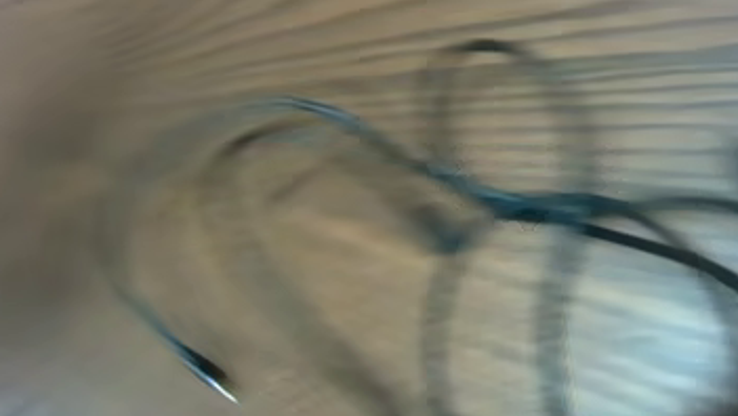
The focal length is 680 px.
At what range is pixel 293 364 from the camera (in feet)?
1.15

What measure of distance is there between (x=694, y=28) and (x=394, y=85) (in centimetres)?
14.2

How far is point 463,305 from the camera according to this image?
12.00 inches

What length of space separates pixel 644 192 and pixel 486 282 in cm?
7.8

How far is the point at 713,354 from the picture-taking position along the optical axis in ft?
0.80

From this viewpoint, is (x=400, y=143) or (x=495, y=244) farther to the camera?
(x=400, y=143)

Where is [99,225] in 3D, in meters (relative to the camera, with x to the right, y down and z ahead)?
(-0.172, 0.012, 0.453)

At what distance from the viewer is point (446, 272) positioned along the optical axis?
31.3 centimetres

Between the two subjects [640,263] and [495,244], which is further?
[495,244]

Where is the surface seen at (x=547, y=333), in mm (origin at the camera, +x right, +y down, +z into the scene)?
(76, 53, 282)

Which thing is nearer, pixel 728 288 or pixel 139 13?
pixel 728 288

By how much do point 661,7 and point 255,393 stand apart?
269 mm

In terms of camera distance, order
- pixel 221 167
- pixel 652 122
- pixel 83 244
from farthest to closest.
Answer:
1. pixel 83 244
2. pixel 221 167
3. pixel 652 122

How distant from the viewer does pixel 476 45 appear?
328 millimetres

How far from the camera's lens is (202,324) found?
38.9 centimetres

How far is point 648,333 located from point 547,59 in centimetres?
12.9

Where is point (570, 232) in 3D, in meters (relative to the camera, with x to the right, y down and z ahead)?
(0.086, 0.010, 0.284)

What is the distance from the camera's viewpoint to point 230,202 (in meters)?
0.40

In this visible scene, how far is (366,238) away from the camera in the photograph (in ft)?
1.12

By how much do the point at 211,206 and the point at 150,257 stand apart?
5.5 centimetres

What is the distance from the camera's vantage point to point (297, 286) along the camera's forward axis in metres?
0.36

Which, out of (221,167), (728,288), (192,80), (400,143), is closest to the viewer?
(728,288)

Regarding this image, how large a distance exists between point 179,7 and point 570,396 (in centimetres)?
33.8
